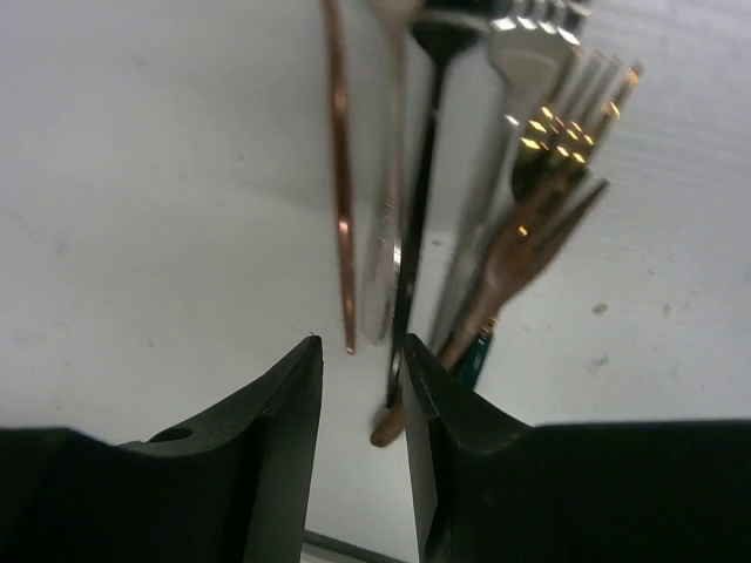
What's the camera depth reading for the silver fork located at (x=533, y=38)? In cm, please. Format: JSON
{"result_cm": 14.2}
I'm aiming for the silver fork located at (x=533, y=38): left or right from here? Format: JSON
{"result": "right"}
